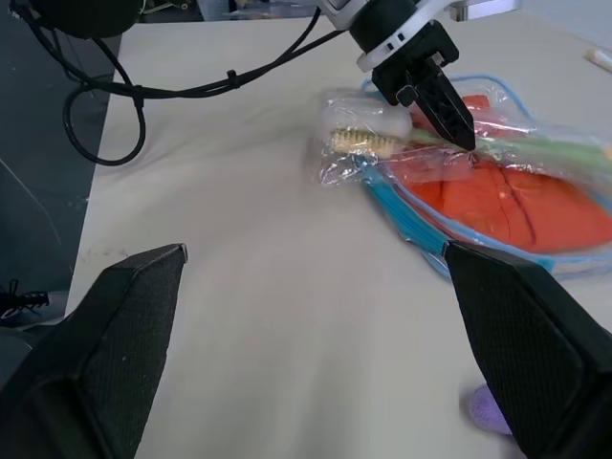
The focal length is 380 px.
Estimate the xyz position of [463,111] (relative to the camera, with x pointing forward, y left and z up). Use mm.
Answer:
(274, -119, 86)

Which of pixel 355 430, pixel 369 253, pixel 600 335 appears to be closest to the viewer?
pixel 600 335

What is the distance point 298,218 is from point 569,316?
0.230 m

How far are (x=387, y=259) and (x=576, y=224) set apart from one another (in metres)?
0.140

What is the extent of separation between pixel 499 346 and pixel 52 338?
0.080 metres

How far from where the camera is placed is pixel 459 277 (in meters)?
0.094

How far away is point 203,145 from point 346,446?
0.903 feet

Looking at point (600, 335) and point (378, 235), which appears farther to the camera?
point (378, 235)

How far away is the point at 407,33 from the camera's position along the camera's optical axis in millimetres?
249

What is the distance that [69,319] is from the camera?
6.3cm

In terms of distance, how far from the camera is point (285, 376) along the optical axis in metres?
0.207

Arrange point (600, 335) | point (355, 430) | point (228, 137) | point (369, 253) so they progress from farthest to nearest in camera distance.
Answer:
point (228, 137)
point (369, 253)
point (355, 430)
point (600, 335)

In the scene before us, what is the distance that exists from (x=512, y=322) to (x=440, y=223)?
19.2 centimetres

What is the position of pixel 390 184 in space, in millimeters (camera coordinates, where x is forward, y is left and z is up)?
(286, -68, 34)

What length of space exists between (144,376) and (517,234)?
0.861 ft

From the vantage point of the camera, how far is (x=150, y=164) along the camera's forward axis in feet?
1.099

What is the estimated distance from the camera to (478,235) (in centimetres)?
24.5

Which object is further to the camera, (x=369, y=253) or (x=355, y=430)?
(x=369, y=253)

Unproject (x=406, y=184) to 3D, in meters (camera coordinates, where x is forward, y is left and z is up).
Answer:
(0.284, -0.080, 0.034)

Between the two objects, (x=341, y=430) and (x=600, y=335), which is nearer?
(x=600, y=335)

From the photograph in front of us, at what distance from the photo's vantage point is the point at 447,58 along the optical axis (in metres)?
0.265

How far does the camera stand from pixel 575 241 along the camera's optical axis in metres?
0.260

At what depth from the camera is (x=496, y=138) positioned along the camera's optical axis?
0.303m
